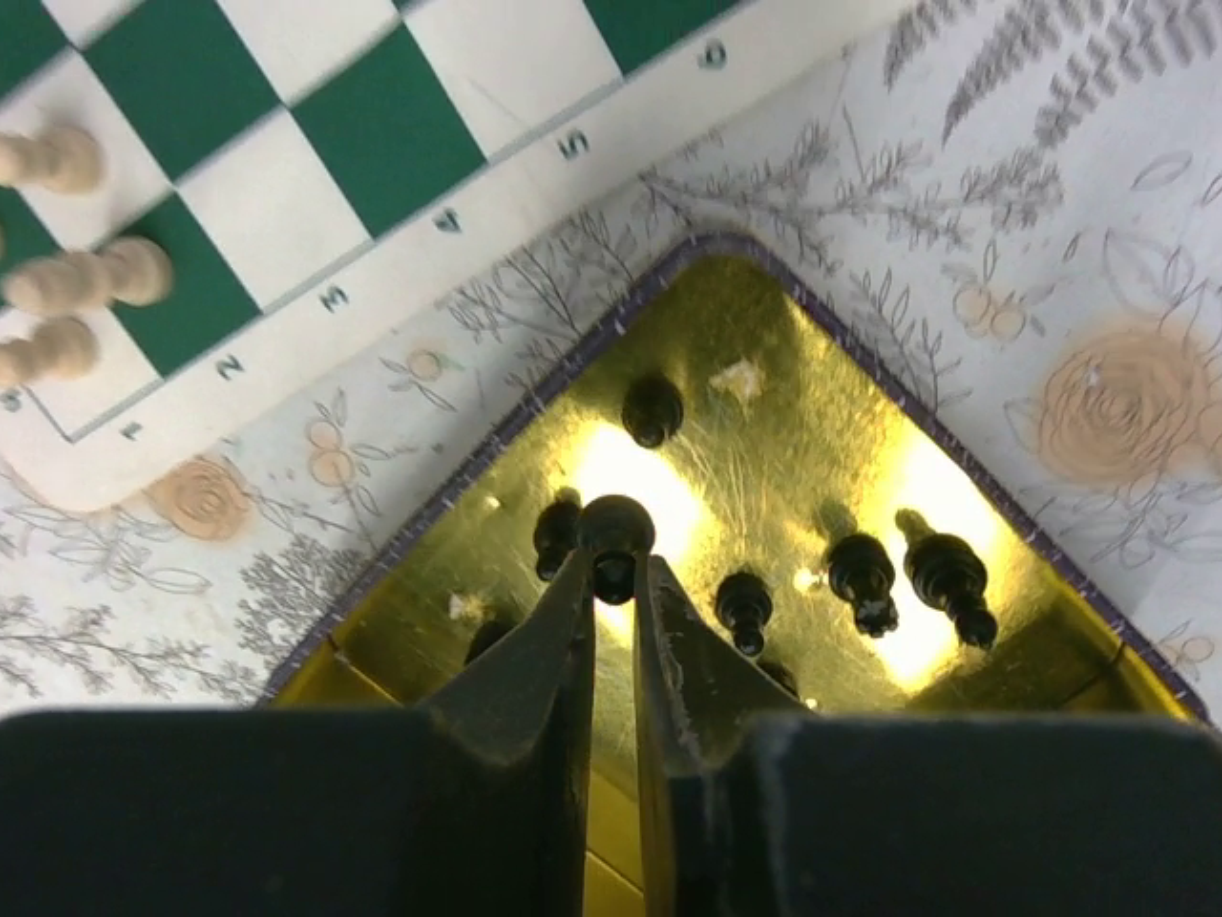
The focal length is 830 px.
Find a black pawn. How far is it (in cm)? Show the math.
Pixel: (944, 564)
Opposite edges: (924, 600), (972, 552)
Apparent span = sqrt((972 - 924)^2 + (600 - 552)^2) = 68 px
Real span: about 1.8 cm
Depth = focal length * real span / apparent span = 830 * 1.8 / 68 = 22.0 cm
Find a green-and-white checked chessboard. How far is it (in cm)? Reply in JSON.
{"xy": [354, 142], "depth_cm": 20.0}
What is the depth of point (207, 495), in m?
0.240
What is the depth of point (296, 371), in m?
0.223
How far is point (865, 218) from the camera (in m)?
0.199
